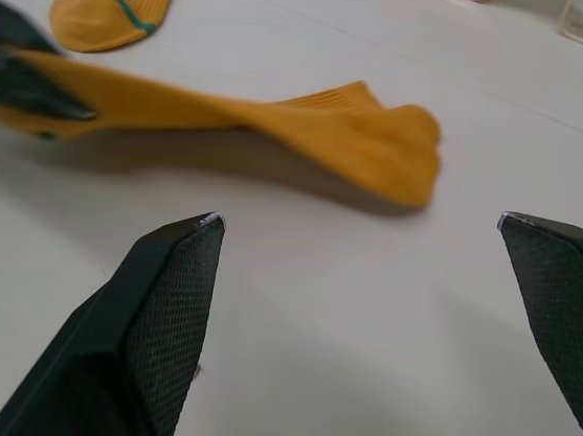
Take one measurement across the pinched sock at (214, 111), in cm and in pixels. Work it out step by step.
True size ≈ 16.5 cm
Endpoints: (53, 80), (436, 154)
Apparent size = √((436 - 53)² + (154 - 80)²) = 390 px
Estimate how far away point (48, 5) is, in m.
0.275
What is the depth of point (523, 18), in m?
0.340
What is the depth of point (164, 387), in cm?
6.6
